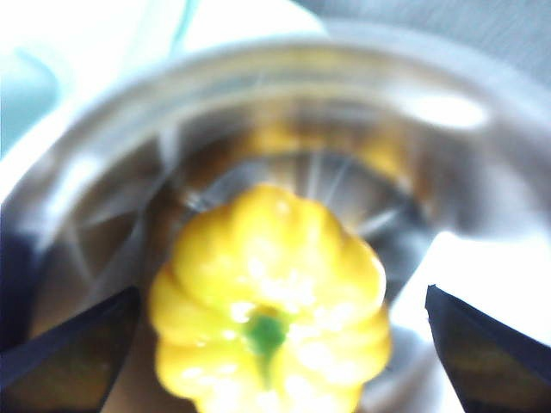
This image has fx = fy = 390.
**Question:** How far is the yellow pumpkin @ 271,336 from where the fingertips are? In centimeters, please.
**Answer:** 1.4 cm.

